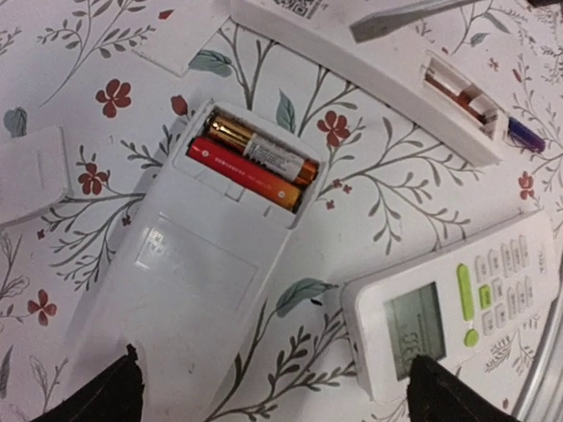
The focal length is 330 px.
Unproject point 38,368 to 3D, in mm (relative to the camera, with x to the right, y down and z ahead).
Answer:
(-103, 67, 102)

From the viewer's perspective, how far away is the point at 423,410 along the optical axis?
81 millimetres

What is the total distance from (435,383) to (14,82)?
20.2 cm

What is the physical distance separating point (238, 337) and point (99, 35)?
0.144 m

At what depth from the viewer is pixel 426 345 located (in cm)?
12.3

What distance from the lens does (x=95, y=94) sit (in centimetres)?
11.9

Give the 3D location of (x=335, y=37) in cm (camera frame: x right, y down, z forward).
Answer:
(2.3, -7.1, 12.1)

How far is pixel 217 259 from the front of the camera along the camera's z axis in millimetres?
108

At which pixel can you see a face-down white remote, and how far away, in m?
(190, 292), 0.105 m

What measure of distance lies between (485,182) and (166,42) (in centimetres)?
17.5

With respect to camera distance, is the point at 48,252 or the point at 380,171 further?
the point at 380,171

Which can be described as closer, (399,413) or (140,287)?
(140,287)

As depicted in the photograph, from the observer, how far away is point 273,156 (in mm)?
120

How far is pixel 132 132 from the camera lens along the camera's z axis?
0.398 ft

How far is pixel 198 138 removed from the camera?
0.113 metres

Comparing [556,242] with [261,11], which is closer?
[261,11]

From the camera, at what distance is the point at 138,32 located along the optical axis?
0.410ft

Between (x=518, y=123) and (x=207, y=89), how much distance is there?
6.87 inches
